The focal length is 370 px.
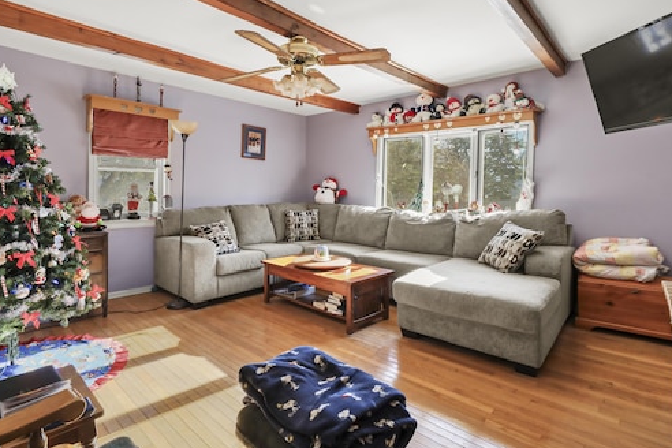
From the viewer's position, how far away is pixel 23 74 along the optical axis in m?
3.03

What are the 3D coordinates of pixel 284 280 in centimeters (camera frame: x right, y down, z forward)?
(-59, 63, 425)

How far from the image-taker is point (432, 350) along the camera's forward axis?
274cm

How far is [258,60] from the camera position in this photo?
331 cm

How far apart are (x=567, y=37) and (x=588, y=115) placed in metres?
0.87

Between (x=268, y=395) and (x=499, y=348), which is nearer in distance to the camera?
(x=268, y=395)

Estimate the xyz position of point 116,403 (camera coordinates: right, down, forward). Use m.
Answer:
(-1.19, 0.97, 2.06)

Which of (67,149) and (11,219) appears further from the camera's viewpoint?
(67,149)

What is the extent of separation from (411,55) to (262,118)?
8.19 ft

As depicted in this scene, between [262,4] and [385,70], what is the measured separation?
142cm

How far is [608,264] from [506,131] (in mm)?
1600

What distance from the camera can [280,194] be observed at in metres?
5.45

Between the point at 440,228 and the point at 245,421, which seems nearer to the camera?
the point at 245,421

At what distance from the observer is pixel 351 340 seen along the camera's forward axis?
114 inches

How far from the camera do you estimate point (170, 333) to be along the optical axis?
9.76 feet

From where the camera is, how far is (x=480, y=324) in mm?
2545

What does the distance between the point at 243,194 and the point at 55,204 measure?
2665 mm

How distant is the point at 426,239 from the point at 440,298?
1443mm

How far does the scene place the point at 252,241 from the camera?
4.51m

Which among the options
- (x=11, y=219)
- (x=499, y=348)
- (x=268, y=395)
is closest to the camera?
(x=268, y=395)

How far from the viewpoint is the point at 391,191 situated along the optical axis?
4.87m

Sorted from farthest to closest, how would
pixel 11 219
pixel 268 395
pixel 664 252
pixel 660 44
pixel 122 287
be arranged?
pixel 122 287
pixel 664 252
pixel 11 219
pixel 660 44
pixel 268 395

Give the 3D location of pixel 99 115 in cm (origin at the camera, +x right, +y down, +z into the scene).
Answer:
(-230, -106, 348)
